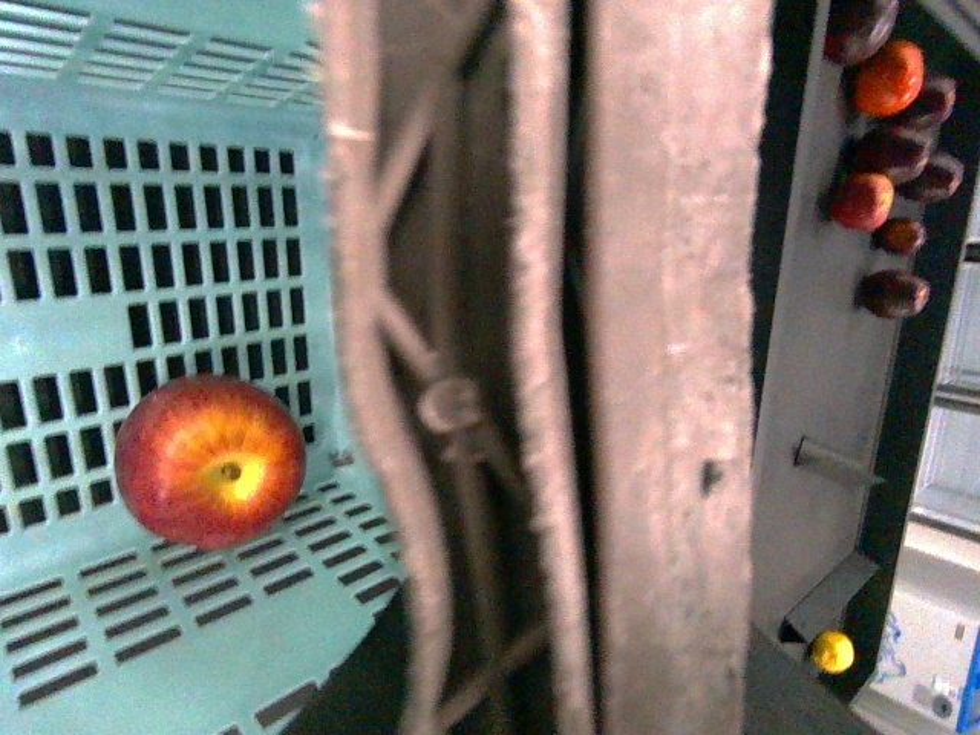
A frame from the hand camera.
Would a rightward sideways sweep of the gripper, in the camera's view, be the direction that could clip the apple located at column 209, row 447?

no

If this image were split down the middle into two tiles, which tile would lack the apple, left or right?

right

